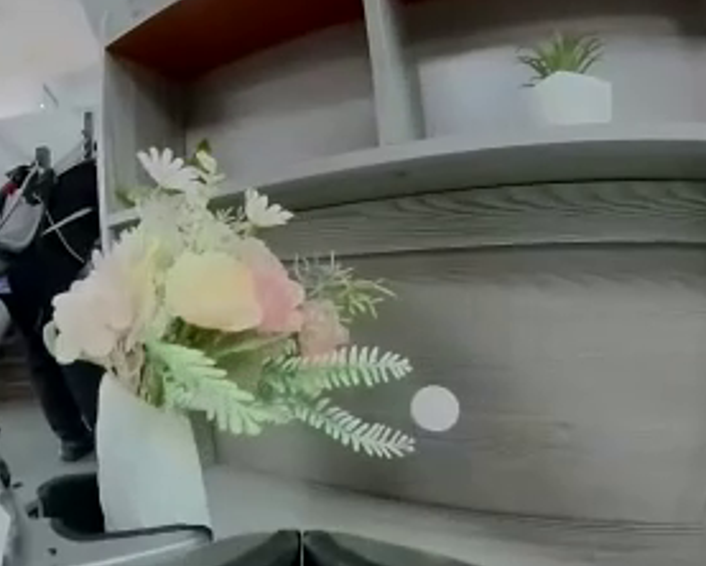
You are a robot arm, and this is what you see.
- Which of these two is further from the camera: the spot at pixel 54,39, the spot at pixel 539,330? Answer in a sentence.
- Of the spot at pixel 54,39 and the spot at pixel 539,330, the one with the larger depth is the spot at pixel 54,39.
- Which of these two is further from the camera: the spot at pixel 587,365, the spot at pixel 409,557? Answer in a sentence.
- Of the spot at pixel 587,365 and the spot at pixel 409,557, the one with the larger depth is the spot at pixel 587,365.
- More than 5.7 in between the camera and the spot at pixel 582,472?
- Yes
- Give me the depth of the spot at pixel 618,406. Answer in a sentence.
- The depth of the spot at pixel 618,406 is 12.6 in.
